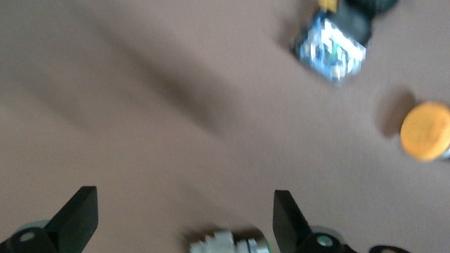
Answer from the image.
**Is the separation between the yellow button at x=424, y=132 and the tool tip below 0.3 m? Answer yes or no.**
yes

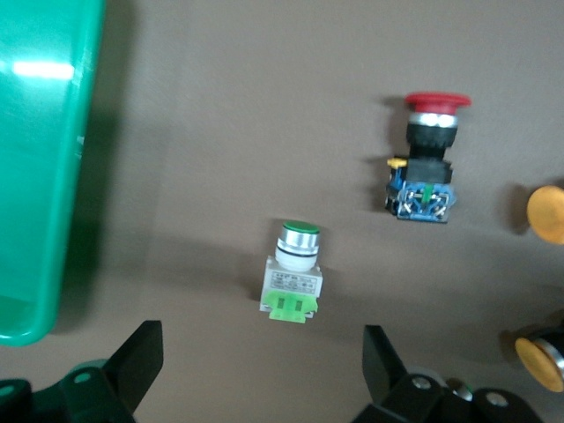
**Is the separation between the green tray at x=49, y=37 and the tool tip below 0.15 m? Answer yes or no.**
no

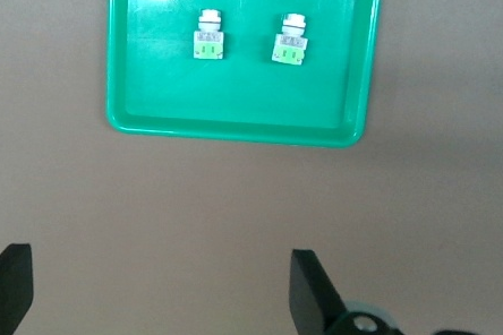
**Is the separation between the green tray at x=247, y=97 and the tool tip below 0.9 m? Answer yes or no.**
yes

